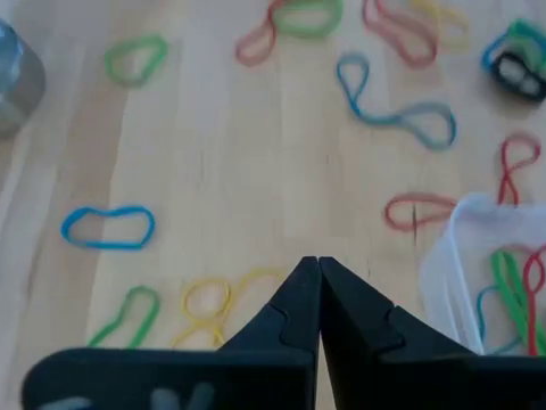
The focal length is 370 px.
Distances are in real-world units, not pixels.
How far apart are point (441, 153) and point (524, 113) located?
8.3cm

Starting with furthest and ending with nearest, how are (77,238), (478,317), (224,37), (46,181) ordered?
(224,37), (46,181), (77,238), (478,317)

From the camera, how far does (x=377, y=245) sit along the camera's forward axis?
0.268m

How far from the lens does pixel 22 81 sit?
0.318 metres

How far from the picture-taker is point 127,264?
272mm

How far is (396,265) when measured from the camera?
0.262 meters

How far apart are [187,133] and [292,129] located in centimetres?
9.0

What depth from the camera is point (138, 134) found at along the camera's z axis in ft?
1.038

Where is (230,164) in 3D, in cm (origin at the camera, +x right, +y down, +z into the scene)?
(-3.5, -3.3, 30.0)

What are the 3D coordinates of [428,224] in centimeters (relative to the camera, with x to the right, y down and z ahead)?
(11.5, 1.5, 27.2)

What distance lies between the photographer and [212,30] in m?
0.360

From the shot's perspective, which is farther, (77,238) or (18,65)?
(18,65)

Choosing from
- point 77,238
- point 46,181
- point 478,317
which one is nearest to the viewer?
point 478,317

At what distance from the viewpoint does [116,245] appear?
27.8 centimetres

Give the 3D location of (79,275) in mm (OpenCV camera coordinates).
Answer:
(-144, 52, 271)

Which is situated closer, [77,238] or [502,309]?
[502,309]

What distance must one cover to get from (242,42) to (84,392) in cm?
35.9

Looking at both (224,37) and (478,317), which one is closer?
(478,317)

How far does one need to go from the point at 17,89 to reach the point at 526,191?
1.390ft

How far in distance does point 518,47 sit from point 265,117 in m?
0.237

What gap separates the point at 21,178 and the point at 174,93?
0.483 ft

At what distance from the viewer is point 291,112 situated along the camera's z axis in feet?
1.041

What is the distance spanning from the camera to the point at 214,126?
31.6 cm
